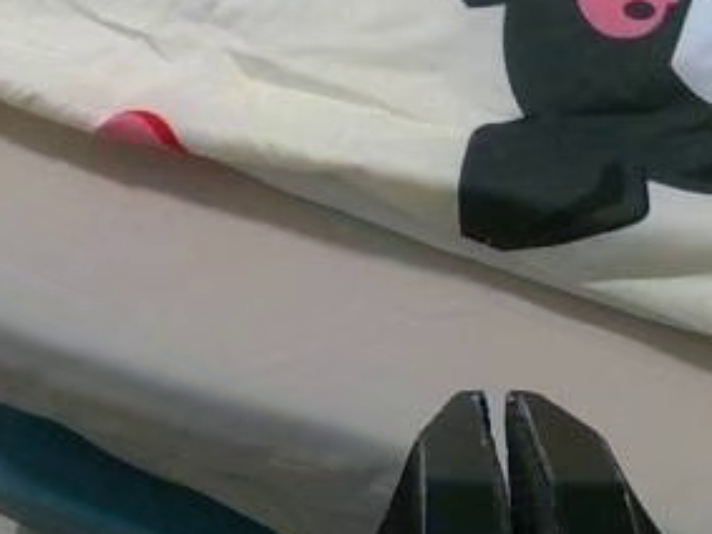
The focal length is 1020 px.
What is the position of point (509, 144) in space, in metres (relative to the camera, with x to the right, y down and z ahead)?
(0.057, -0.046, 0.386)

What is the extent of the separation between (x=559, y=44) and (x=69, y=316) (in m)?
0.226

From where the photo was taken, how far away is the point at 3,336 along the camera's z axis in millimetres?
438

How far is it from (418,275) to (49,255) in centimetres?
15.6

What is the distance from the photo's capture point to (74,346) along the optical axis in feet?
1.396

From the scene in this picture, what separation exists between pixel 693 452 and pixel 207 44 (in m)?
0.250

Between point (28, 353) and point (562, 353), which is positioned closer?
point (562, 353)

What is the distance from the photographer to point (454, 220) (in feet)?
1.257

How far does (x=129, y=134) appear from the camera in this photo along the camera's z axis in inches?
16.45

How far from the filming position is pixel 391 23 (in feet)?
1.360

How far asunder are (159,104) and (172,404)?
0.398 feet

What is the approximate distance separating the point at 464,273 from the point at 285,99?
9.9 centimetres

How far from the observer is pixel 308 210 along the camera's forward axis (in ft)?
1.345

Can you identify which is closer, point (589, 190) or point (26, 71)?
point (589, 190)

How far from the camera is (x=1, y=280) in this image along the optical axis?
436 millimetres

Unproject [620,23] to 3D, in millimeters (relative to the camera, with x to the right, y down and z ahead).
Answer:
(102, -94, 396)

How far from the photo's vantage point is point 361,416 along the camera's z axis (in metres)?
0.392

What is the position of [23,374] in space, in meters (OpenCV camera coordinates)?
(-0.144, 0.047, 0.450)

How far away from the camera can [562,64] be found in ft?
1.299

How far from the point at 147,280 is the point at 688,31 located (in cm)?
23.5
